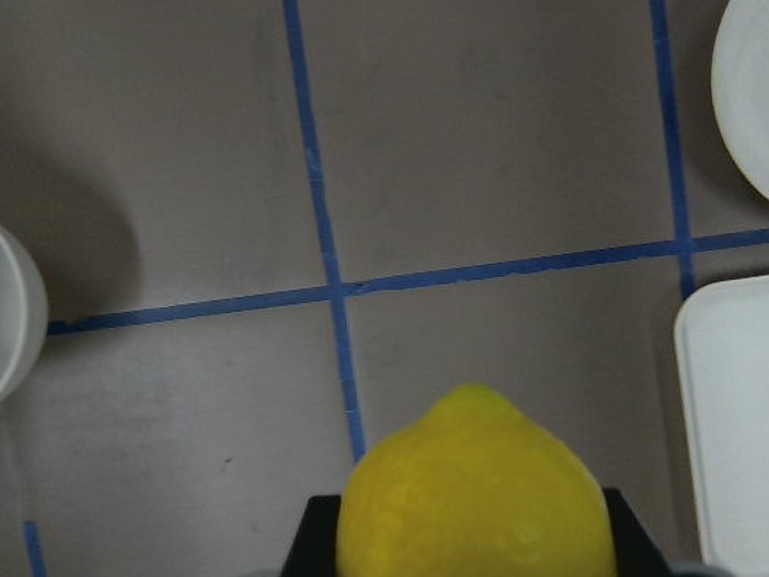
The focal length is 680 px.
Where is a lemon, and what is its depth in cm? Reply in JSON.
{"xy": [475, 523], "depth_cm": 12.1}
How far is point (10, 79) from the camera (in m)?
0.46
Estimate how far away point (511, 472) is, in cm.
12.8
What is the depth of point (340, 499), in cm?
15.0
